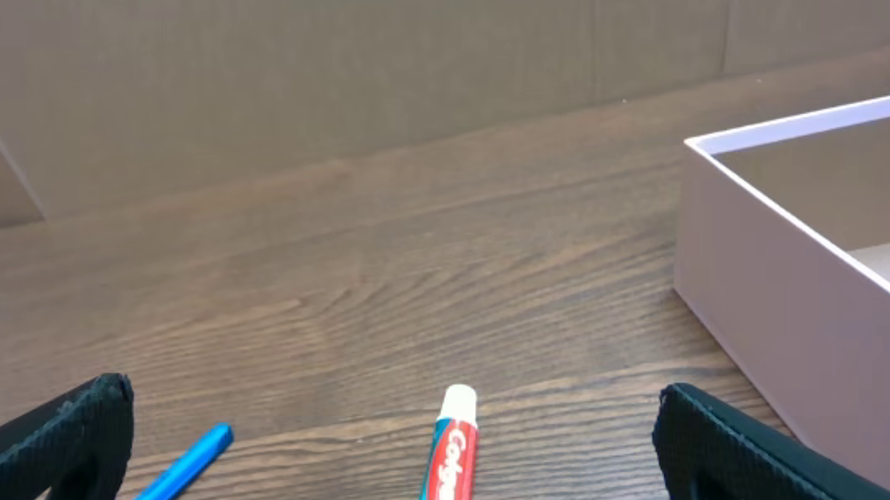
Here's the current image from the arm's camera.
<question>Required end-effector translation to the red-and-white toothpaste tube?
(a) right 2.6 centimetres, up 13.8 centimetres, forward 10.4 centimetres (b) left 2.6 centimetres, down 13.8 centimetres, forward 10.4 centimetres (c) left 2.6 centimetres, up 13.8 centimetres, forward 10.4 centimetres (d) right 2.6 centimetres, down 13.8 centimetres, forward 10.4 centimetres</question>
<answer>d</answer>
